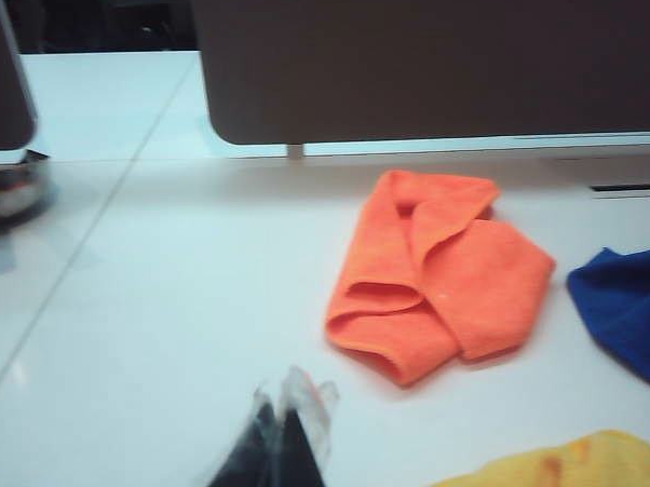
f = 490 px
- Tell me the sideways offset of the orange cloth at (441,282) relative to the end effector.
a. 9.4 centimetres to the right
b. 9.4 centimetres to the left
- a. 9.4 centimetres to the right
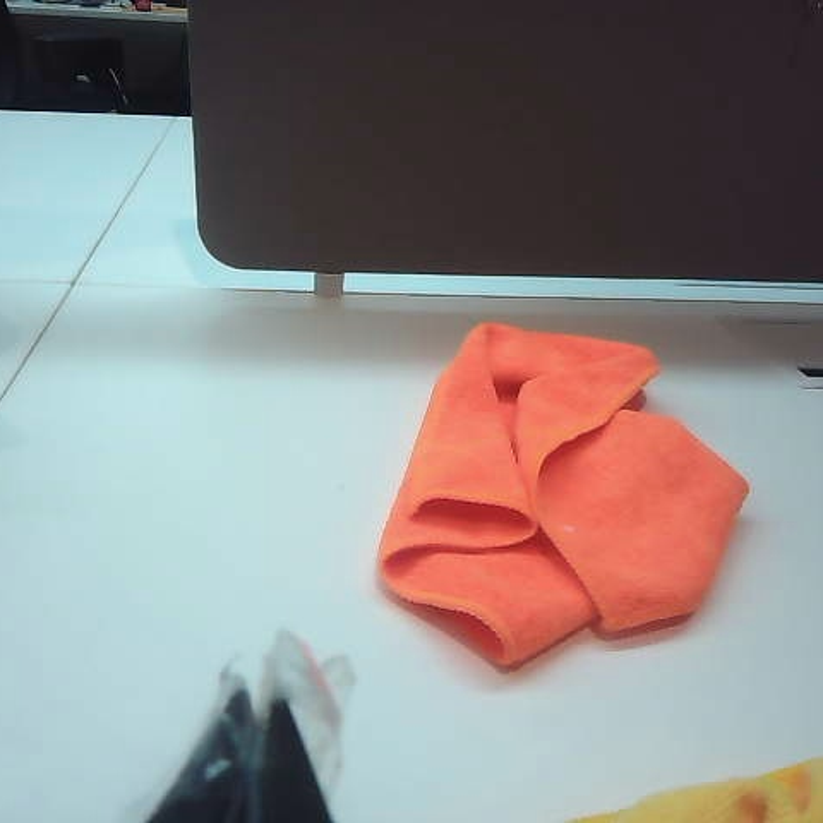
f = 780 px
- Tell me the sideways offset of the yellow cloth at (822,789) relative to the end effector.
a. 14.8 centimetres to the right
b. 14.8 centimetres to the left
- a. 14.8 centimetres to the right
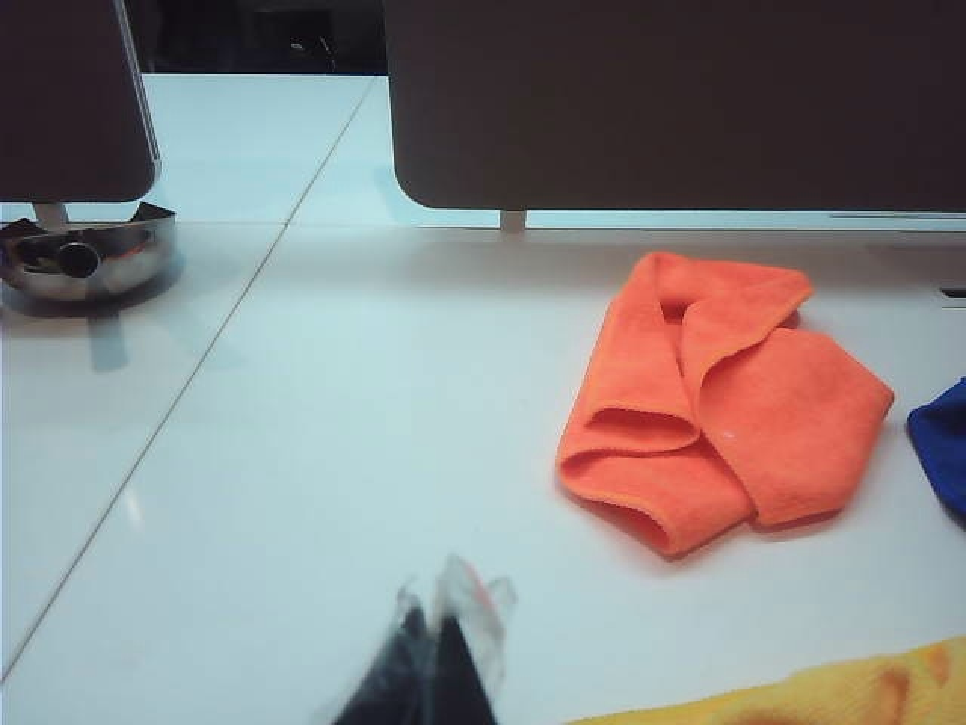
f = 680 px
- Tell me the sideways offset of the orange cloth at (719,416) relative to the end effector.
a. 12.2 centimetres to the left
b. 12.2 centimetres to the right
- b. 12.2 centimetres to the right
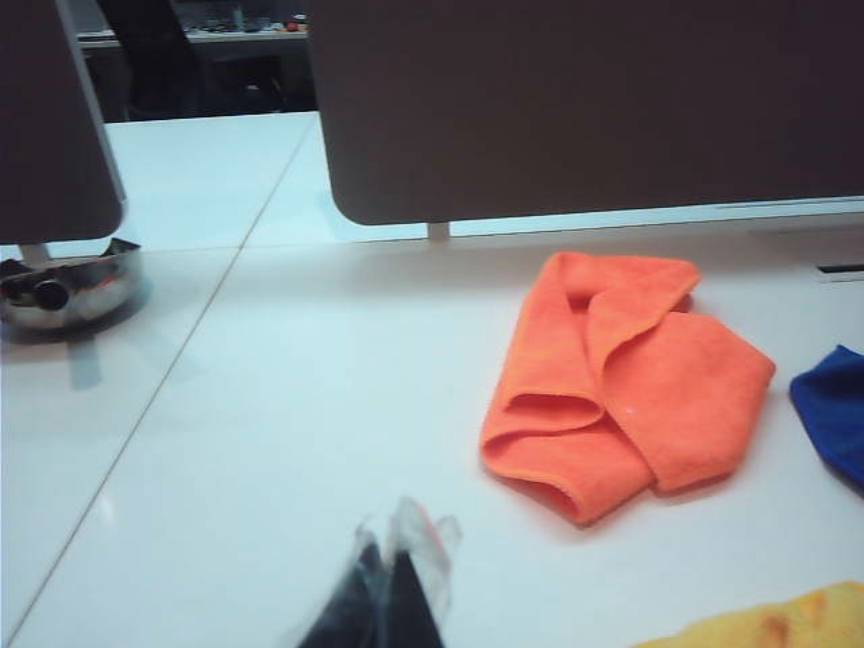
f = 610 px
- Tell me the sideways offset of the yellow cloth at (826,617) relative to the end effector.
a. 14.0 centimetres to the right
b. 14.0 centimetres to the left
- a. 14.0 centimetres to the right
